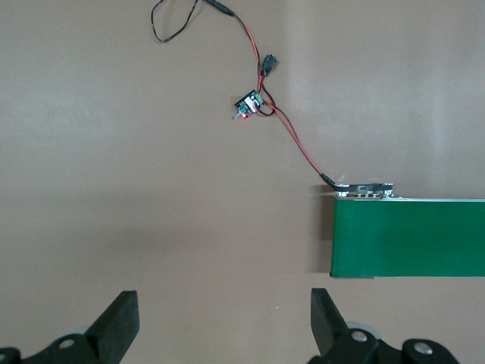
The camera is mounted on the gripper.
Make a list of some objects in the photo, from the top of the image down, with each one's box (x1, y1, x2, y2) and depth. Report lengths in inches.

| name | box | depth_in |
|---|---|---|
| small circuit board | [233, 89, 264, 119] | 22.3 |
| green rectangular panel | [331, 198, 485, 278] | 21.5 |

